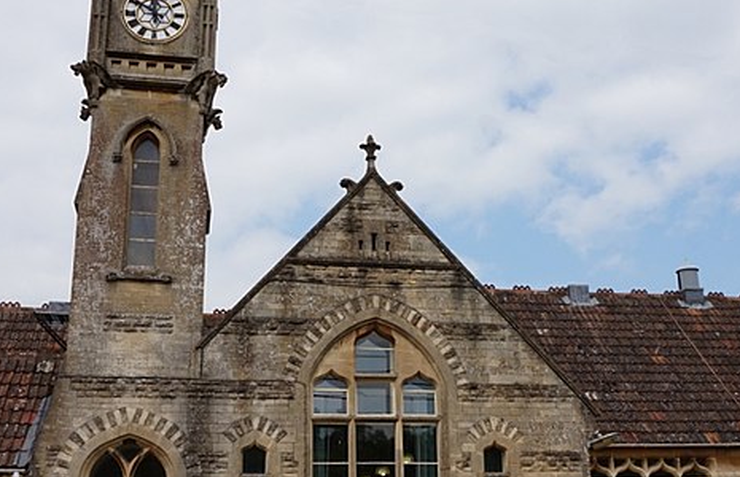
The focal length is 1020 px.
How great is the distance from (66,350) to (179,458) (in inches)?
112

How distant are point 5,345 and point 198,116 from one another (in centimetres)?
784

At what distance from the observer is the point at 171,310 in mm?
18908

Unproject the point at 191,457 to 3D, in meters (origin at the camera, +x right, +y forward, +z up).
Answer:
(-3.10, 17.86, -3.82)

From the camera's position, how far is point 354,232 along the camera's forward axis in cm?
1983

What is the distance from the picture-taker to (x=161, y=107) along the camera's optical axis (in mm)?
20112

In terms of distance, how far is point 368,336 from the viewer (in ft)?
64.2

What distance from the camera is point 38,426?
57.7 ft

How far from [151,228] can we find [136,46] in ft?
12.0

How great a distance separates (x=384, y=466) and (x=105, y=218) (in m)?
6.97

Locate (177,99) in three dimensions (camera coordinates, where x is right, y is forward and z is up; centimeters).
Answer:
(-378, 2021, 274)

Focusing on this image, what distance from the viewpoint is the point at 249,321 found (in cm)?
1892

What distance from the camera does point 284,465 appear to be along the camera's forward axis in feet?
59.6

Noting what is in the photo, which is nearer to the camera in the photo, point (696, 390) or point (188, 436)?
point (188, 436)

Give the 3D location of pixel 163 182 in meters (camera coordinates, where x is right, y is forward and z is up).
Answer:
(-3.98, 19.80, 1.09)

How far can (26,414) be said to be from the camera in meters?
17.9

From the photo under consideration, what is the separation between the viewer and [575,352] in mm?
22255

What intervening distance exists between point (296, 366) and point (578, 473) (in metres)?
5.71

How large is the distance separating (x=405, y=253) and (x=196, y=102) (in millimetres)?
5071
